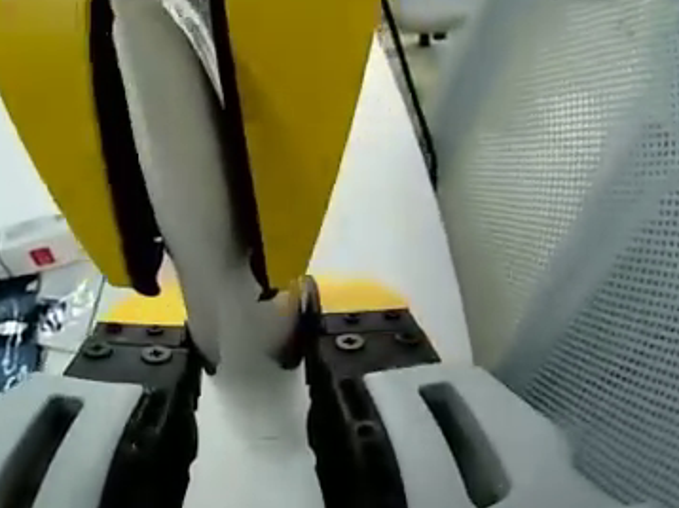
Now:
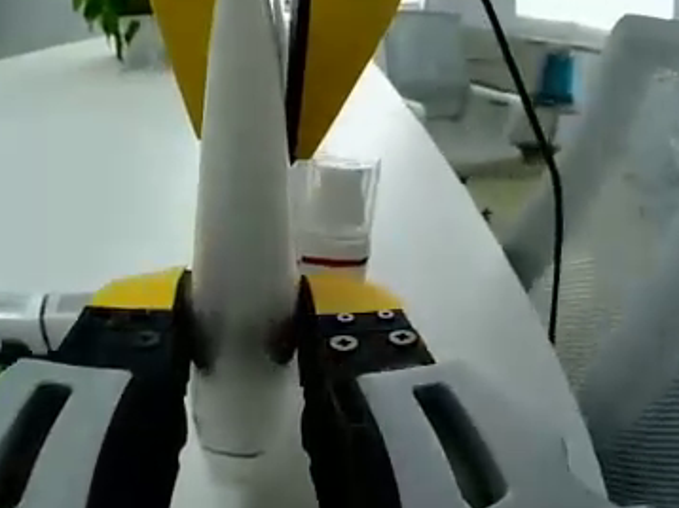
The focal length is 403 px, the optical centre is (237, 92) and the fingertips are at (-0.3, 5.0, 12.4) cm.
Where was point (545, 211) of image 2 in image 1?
[464, 80]
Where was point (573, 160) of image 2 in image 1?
[478, 37]
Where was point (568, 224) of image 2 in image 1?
[481, 92]
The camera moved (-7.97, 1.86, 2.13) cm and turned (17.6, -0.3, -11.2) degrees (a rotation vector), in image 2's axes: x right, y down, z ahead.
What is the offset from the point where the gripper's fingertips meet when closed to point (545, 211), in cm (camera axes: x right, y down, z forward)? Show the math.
Match in image 1: (464, 80)
Lens distortion: too large to triangulate
Depth: about 22.6 cm
Right of the camera: about 23.0 cm
Down from the camera: about 8.9 cm
From the fingertips = (right, down, depth) - fingertips = (23.0, 8.9, 22.6) - (-0.3, 5.0, 12.4) = (23.3, 3.9, 10.2) cm
Between the fingers? no
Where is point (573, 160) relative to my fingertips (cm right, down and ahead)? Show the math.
Match in image 1: (478, 37)
Lens distortion: too large to triangulate
Depth: about 20.9 cm
Right of the camera: about 23.9 cm
Down from the camera: about 4.8 cm
From the fingertips = (right, down, depth) - fingertips = (23.9, 4.8, 20.9) - (-0.3, 5.0, 12.4) = (24.2, -0.2, 8.5) cm
Between the fingers? no
